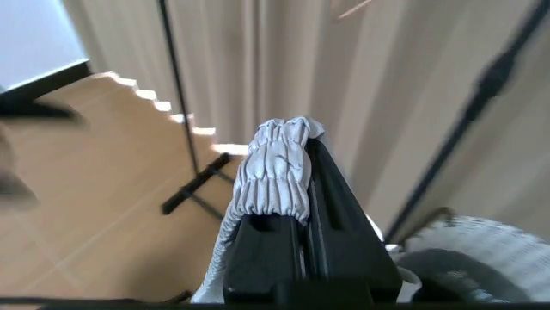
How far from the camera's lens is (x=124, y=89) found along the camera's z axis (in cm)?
152.6

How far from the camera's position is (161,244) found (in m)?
0.970

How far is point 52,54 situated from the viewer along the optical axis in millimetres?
1616

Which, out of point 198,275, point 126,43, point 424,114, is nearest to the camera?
point 424,114

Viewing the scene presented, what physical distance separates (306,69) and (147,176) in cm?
79.3

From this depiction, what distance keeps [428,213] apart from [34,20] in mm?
2070

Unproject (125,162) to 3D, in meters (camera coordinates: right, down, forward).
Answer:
(-0.651, 0.028, 1.209)

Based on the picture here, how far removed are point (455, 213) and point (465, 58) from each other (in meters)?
0.400

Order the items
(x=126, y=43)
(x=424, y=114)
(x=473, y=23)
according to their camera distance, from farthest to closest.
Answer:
(x=126, y=43) → (x=424, y=114) → (x=473, y=23)

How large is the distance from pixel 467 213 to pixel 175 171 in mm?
1031

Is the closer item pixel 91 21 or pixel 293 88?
pixel 293 88

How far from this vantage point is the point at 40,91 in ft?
5.128

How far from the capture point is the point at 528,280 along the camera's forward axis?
602 mm

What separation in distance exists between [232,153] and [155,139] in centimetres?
37.8

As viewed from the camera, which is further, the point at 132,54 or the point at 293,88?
the point at 132,54

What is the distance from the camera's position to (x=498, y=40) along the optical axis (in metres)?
0.527

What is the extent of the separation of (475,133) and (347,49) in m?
0.368

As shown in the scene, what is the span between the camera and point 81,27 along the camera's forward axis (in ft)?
4.251

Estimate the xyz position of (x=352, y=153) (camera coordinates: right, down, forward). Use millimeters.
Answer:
(260, -8, 929)

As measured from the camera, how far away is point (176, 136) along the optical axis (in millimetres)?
1312

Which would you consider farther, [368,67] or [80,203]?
[80,203]

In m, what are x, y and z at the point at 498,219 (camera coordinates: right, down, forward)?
(0.539, 0.152, 0.664)

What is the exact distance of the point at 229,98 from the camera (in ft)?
3.403
